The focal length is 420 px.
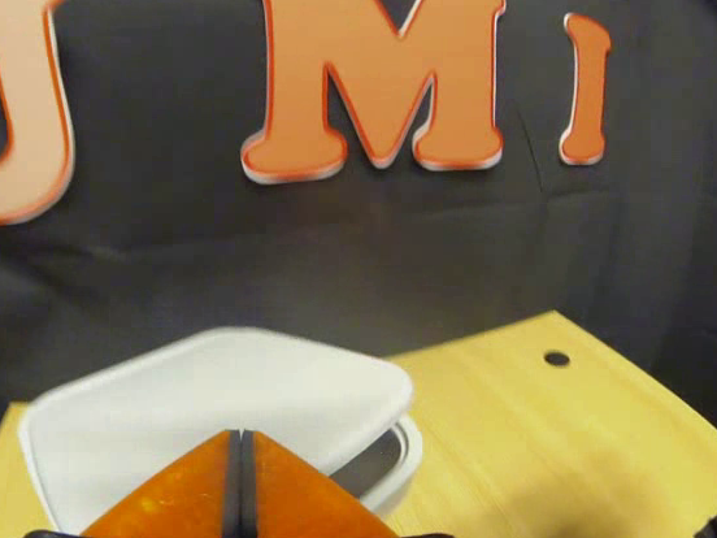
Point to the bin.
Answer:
(209, 403)

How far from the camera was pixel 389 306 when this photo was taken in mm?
633

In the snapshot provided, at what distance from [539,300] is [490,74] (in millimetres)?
516

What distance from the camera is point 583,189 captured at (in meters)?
0.705

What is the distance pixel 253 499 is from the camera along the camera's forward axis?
9.5 cm

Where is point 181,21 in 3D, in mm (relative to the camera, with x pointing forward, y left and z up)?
(321, 154, 285)

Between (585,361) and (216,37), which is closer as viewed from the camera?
(216,37)

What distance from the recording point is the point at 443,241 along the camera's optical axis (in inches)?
23.96

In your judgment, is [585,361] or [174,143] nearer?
[174,143]

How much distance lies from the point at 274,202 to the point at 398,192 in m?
0.164

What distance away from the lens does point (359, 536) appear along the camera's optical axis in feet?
0.274

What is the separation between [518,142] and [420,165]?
18.9cm

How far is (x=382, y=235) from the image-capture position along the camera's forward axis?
556 mm

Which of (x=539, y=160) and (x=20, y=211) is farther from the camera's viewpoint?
(x=539, y=160)

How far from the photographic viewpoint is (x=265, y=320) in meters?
0.551

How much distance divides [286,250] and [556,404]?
0.547 meters

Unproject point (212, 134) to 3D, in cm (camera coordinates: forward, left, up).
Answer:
(39.3, 14.5, 16.1)

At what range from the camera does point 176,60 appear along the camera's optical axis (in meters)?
0.339
